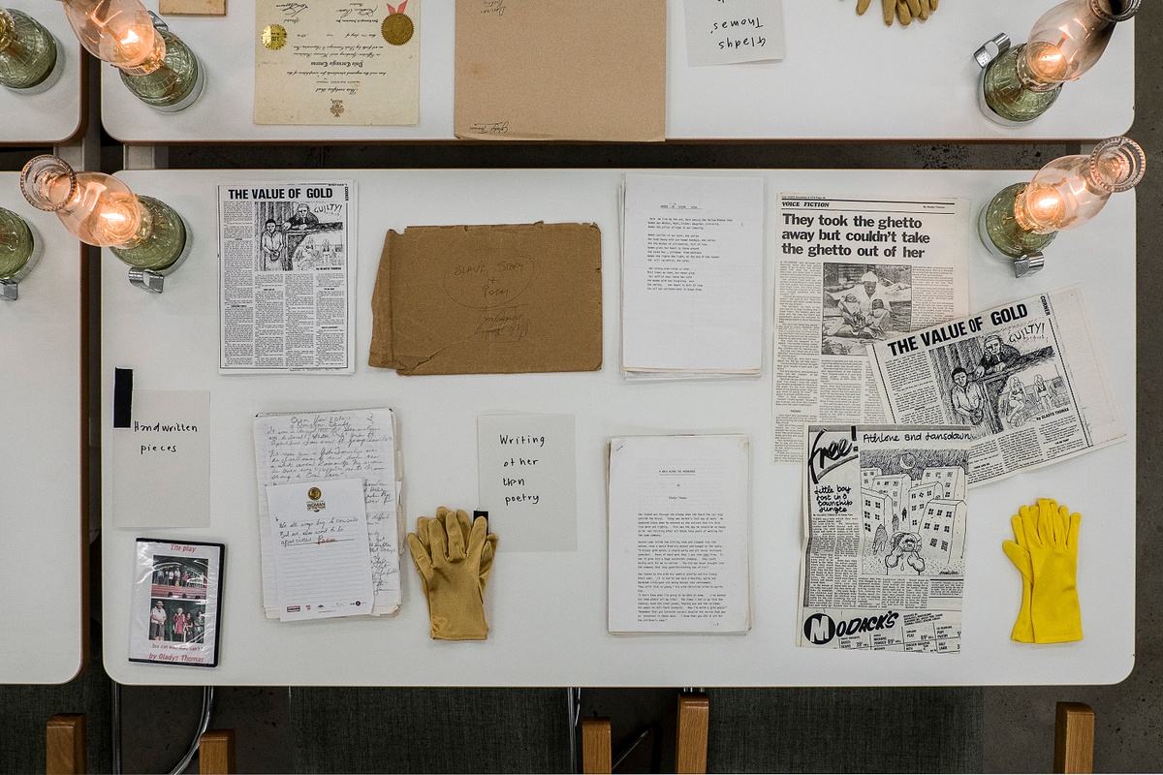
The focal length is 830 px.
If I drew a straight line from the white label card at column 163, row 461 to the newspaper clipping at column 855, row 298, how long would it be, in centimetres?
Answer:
about 108.0 centimetres
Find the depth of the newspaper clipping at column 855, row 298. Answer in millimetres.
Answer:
about 1272 millimetres
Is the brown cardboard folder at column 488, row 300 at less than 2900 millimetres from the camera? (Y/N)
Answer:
Y
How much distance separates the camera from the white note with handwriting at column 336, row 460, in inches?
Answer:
about 49.9 inches
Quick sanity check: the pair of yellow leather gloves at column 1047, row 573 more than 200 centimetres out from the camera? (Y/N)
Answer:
N
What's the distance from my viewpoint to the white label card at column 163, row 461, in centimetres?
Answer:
about 126.4 centimetres
